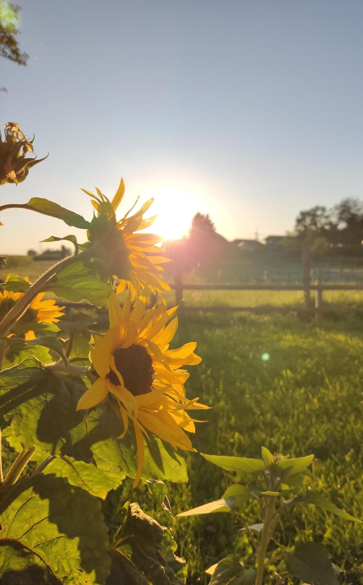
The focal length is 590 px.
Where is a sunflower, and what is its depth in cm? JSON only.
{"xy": [143, 373], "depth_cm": 55.8}
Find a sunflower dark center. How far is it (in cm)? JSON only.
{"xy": [133, 369], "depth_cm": 55.3}
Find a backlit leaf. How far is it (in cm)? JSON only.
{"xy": [80, 285], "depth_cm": 65.8}
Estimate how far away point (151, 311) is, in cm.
57.9
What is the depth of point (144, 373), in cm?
55.9
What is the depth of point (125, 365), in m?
0.552
